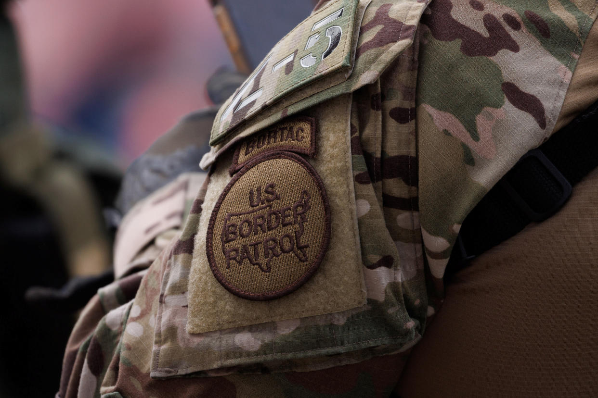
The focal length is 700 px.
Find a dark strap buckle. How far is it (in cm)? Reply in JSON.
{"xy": [550, 173], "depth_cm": 42.5}
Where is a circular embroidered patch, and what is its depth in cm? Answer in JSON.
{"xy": [269, 227], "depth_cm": 43.2}
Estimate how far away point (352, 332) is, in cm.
42.7
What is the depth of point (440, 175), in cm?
42.5
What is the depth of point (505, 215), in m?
0.431
